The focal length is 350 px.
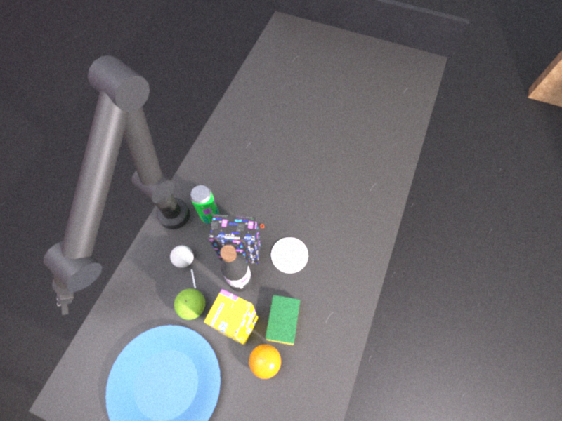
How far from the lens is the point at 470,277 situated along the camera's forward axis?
1603 millimetres

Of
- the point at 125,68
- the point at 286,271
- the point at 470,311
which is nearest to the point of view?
the point at 125,68

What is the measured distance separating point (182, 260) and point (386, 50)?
1007 mm

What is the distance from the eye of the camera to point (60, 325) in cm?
151.7

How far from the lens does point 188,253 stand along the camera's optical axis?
0.893m

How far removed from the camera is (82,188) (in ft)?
1.931

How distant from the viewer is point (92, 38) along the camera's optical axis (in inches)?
89.13

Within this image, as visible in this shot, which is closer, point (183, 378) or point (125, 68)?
point (125, 68)

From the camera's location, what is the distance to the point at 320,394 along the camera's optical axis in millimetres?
800

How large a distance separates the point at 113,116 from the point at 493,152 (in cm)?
193.3

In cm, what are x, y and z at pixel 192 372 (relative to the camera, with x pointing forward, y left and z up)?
(81.6, 20.5, -37.6)

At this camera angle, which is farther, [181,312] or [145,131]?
[181,312]

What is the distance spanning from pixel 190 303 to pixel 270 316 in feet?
0.630

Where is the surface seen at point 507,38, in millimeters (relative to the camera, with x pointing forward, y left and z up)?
(2256, -1448, 1102)

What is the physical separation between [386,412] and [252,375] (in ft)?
2.764

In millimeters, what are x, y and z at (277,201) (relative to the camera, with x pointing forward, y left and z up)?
(1006, 11, 25)

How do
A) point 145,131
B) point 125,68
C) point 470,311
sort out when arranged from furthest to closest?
point 470,311, point 145,131, point 125,68

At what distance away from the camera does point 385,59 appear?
1240 mm

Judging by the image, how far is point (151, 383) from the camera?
80.7cm

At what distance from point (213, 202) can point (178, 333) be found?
1.079 ft

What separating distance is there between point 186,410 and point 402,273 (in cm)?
113.9

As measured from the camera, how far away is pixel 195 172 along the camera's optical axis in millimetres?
1048

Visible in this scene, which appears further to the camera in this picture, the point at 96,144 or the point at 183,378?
the point at 183,378
